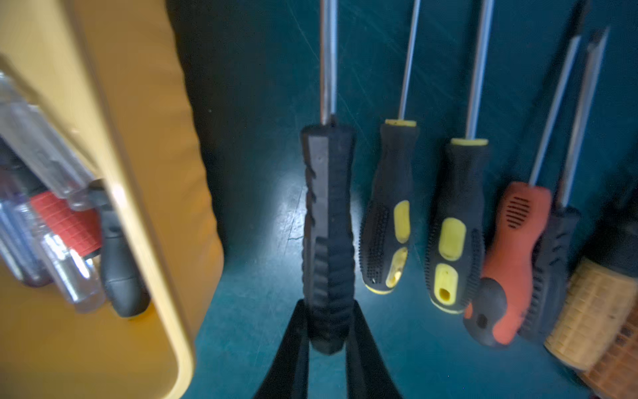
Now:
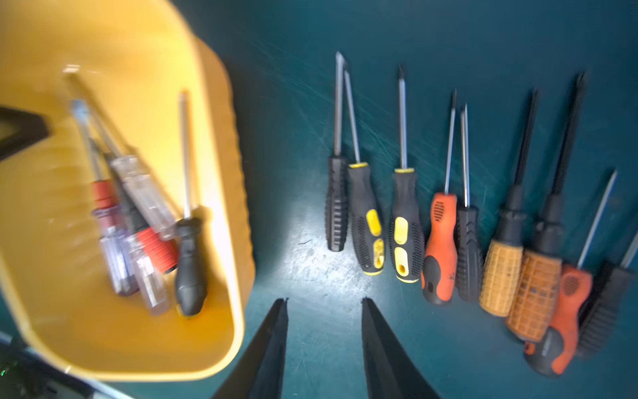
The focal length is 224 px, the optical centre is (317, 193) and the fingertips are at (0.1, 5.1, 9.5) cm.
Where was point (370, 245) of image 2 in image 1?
[388, 253]
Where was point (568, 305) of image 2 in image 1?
out of view
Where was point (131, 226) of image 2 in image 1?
[24, 188]
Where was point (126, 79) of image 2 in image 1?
out of view
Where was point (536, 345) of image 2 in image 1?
out of view
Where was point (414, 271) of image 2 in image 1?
[463, 300]
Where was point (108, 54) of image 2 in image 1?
out of view
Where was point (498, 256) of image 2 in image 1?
[596, 287]
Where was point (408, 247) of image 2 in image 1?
[462, 266]
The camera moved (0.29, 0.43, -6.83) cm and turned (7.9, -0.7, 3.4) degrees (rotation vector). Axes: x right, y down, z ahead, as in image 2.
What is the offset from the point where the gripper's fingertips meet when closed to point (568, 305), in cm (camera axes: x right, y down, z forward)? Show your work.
In image 1: out of view, so can't triangulate
Depth ≈ 16.7 cm
Right of the camera ≈ 18.8 cm
Down from the camera ≈ 7.8 cm
From the fingertips = (right, down, depth) - fingertips = (18.8, 7.8, 16.7) - (0.1, 5.1, 9.5) = (18.7, 2.7, 7.2) cm
If I closed now, would that point be between the fingertips? no
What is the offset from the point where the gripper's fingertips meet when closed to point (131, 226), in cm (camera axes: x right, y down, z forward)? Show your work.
In image 1: (24, 188)
Lens distortion: small
Without the rotation = (24, 188) rotated by (-7.9, 0.7, -3.4) degrees = (29, 236)
Disparity in x = 29 - 131 = -102 px
Pixels from centre = 29 - 317 = -288 px
Depth = (focal length * move right - pixels from centre * move ahead) / disparity = (224 * 0.29 - (-288) * (-6.83)) / (-102) = (64.96 - 1967.04) / (-102) = -1902.08 / (-102) = 18.6 cm
Right of the camera ≈ -15.6 cm
Down from the camera ≈ 2.6 cm
From the fingertips = (right, down, depth) - fingertips = (-15.6, 2.6, 18.6) - (0.1, 5.1, 9.5) = (-15.7, -2.5, 9.1) cm
If I closed now, would that point be between the fingertips? no
